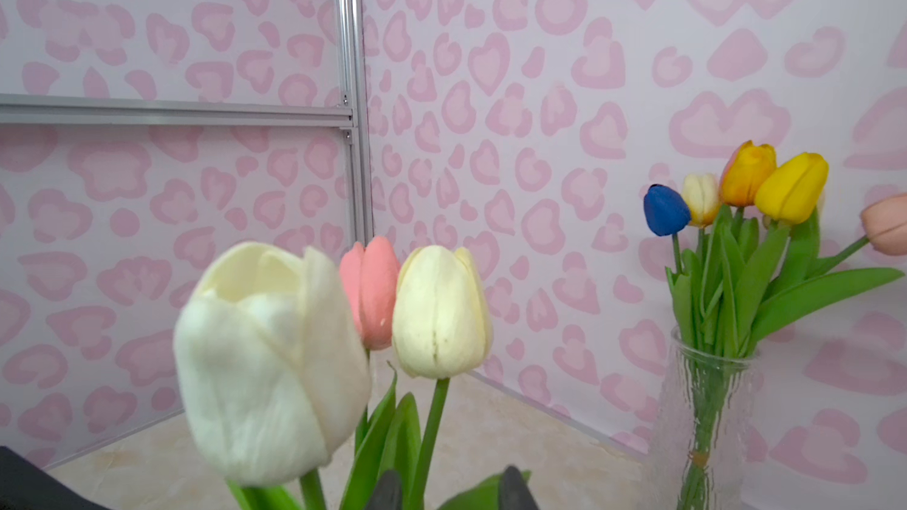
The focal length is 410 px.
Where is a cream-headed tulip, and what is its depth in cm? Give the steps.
Position in the image: (440, 306)
Edges: (394, 312), (488, 312)
Size in pixels = 488 - 394 = 94 px
Real size ≈ 3.2 cm
Depth = focal length · real size / size in pixels = 410 · 3.2 / 94 = 14.0 cm
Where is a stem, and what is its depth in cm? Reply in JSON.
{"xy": [311, 482], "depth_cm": 11.6}
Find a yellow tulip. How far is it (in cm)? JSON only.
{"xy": [788, 192], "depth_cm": 27.1}
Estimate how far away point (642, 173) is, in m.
0.472
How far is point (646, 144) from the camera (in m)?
0.464
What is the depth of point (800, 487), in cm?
42.0
